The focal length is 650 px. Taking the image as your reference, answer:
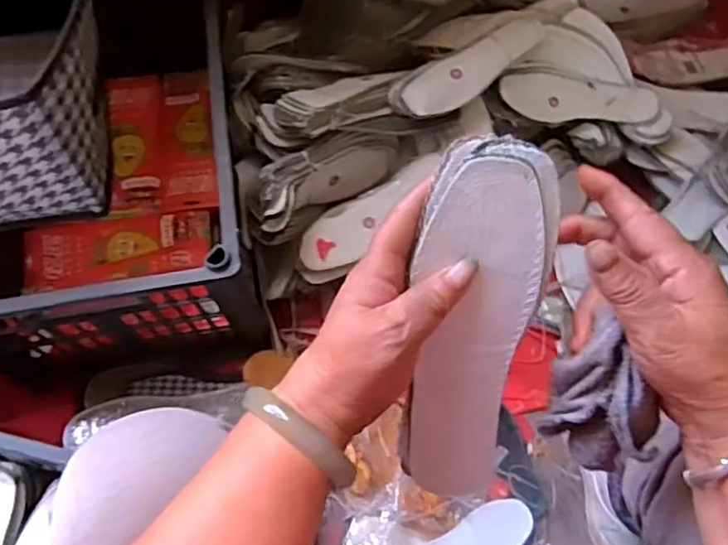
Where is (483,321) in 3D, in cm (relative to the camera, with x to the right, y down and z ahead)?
(6.6, 2.7, 35.4)

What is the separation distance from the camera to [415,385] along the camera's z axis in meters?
0.381

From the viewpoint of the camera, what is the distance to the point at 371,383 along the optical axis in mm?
321

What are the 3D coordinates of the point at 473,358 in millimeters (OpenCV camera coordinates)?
(63, 49, 368)

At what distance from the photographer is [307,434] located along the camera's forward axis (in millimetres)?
327

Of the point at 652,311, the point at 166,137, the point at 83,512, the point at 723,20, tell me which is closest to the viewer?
the point at 652,311

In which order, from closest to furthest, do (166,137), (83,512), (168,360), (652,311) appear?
(652,311), (83,512), (168,360), (166,137)

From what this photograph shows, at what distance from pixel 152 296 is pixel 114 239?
0.718 feet

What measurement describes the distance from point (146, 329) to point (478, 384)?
0.527m

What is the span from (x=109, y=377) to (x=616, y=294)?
712 millimetres

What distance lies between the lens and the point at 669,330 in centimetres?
30.7

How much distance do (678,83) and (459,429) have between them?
2.778 feet

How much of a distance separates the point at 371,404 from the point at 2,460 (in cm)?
49.1

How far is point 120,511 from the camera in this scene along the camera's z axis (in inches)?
13.88

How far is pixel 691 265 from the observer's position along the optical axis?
316 mm

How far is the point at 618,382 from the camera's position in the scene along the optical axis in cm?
33.3

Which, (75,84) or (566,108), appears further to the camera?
(566,108)

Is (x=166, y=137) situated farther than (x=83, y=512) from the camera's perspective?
Yes

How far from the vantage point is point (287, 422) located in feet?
1.081

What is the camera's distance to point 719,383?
0.988ft

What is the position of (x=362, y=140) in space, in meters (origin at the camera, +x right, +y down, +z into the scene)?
(-0.001, -0.177, 0.864)

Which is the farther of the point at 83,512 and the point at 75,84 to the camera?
the point at 75,84

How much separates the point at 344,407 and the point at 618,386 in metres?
0.143
